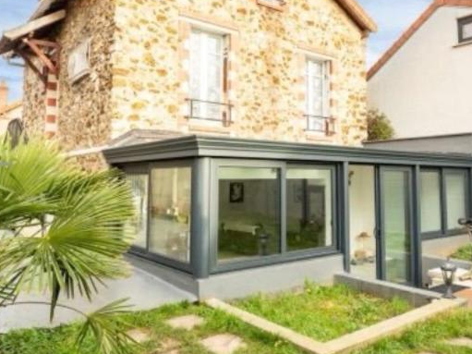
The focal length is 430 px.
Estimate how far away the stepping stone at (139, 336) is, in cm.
438.3
